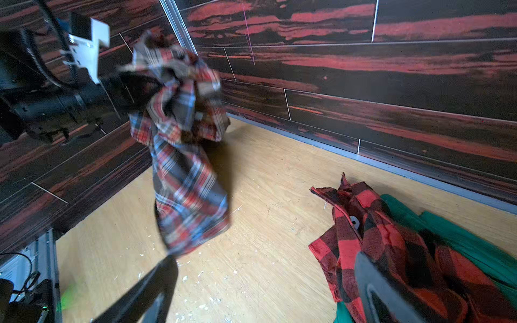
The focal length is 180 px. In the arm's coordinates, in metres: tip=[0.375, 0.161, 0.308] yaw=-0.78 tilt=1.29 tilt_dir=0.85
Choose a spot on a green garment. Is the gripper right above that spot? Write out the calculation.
Green garment: pixel (472, 248)
Spot straight below the gripper: below the image
Error right in the image: about 0.292 m
Error up in the image: about 0.080 m
Image right, in the arm's axes = (cos(yaw), sin(yaw)) = (cos(-0.78), sin(-0.78)) = (0.711, -0.703)
Image up, in the arm's axes = (-sin(yaw), cos(yaw)) = (0.703, 0.711)
Move = error right * image right + error up * image up = 0.292 * (0.711, -0.703) + 0.080 * (0.703, 0.711) = (0.264, -0.148) m
Target = tip + move = (0.375, 0.161) + (0.264, -0.148) = (0.639, 0.013) m
Distance to move = sqrt(0.264^2 + (-0.148)^2) = 0.303 m
Lined up (within 0.02 m)? 0.303 >= 0.02, so no
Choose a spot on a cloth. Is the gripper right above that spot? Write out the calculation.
Cloth: pixel (440, 277)
Spot straight below the gripper: below the image
Error right in the image: about 0.182 m
Error up in the image: about 0.029 m
Image right, in the arm's axes = (cos(yaw), sin(yaw)) = (cos(-0.78), sin(-0.78)) = (0.711, -0.703)
Image up, in the arm's axes = (-sin(yaw), cos(yaw)) = (0.703, 0.711)
Move = error right * image right + error up * image up = 0.182 * (0.711, -0.703) + 0.029 * (0.703, 0.711) = (0.150, -0.107) m
Target = tip + move = (0.375, 0.161) + (0.150, -0.107) = (0.525, 0.054) m
Distance to move = sqrt(0.150^2 + (-0.107)^2) = 0.184 m
Lined up (within 0.02 m)? 0.184 >= 0.02, so no
